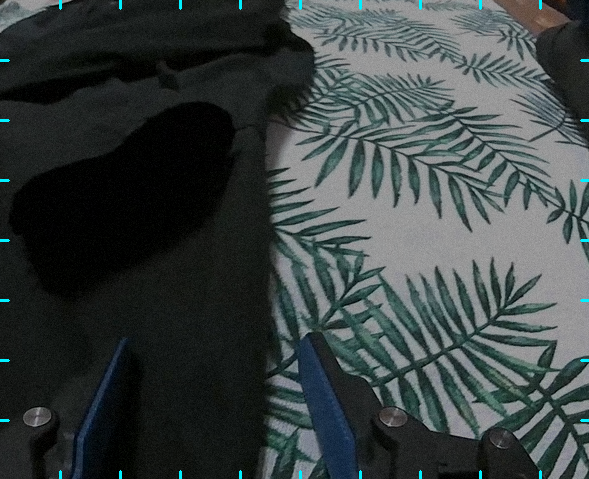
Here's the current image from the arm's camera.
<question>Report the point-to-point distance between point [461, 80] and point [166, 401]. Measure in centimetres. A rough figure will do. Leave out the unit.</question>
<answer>32</answer>
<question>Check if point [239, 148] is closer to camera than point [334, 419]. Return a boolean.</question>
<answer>False</answer>
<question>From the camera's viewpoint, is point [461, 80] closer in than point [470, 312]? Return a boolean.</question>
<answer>False</answer>
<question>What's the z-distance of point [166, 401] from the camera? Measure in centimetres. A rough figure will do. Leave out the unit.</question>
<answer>11</answer>
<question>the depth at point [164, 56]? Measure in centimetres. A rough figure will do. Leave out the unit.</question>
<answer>27</answer>
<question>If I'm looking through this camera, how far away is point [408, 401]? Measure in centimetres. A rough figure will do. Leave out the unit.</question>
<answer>11</answer>
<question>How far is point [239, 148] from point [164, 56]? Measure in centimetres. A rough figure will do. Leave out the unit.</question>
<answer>15</answer>
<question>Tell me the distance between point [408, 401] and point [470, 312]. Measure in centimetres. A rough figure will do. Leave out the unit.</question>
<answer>5</answer>
